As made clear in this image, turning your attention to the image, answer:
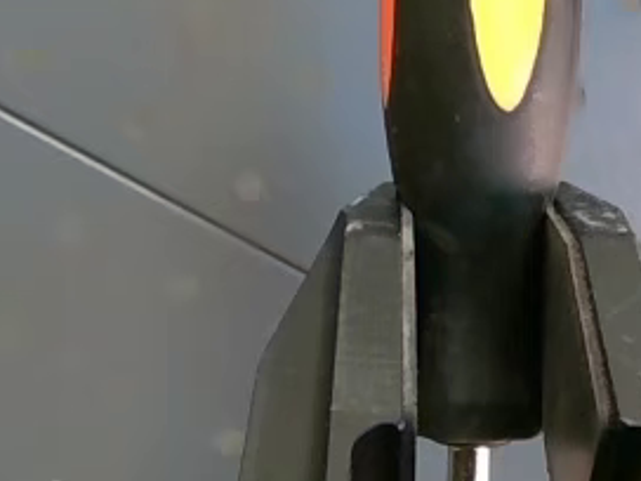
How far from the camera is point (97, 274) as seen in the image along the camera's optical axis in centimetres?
18.7

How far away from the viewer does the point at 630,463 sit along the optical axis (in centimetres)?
8.1

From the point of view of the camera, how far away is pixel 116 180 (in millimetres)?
185

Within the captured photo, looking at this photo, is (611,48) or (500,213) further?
(611,48)

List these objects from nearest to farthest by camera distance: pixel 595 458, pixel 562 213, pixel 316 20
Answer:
1. pixel 595 458
2. pixel 562 213
3. pixel 316 20

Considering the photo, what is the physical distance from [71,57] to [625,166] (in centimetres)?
11.6

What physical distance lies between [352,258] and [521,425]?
32 mm

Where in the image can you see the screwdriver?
(477, 45)

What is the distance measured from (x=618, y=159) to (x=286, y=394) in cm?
13.2

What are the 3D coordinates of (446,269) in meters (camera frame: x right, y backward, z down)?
(0.016, -0.115, 0.003)

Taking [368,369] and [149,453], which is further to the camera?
[149,453]

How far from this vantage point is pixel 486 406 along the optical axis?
0.380 ft

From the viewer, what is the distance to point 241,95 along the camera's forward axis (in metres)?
0.185

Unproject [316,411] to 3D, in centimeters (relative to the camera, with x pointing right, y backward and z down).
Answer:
(0.0, -8.6, 1.5)

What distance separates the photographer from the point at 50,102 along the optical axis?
18.1 centimetres

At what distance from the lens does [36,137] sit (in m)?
0.181

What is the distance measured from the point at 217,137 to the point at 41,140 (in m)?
0.033

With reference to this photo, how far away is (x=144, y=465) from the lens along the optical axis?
19.5 centimetres
